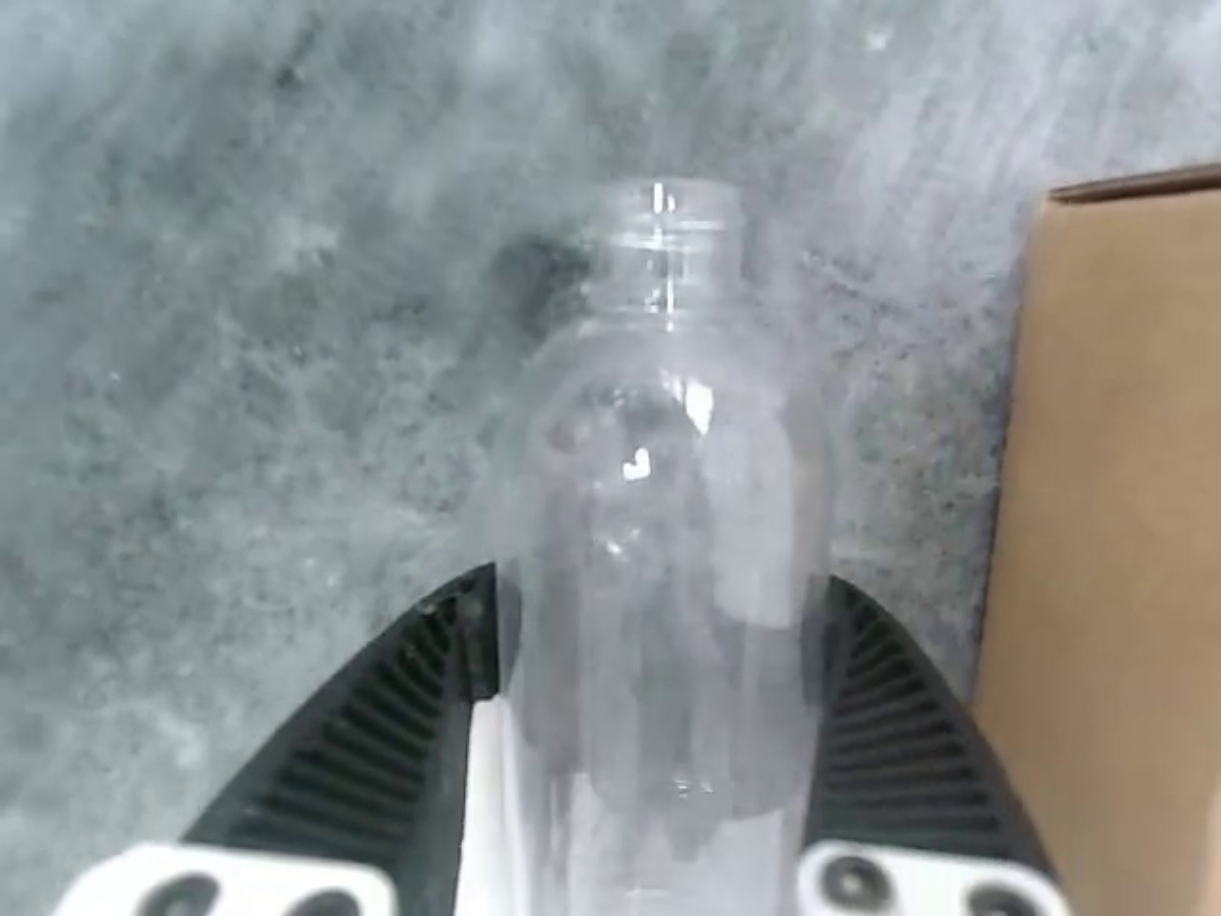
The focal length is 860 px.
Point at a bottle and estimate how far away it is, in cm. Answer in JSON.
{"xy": [662, 481], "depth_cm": 11.9}
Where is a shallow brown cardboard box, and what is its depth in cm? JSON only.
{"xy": [1099, 666], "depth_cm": 11.6}
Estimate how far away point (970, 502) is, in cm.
13.9
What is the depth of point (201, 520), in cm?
12.2
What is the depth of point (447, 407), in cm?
12.4
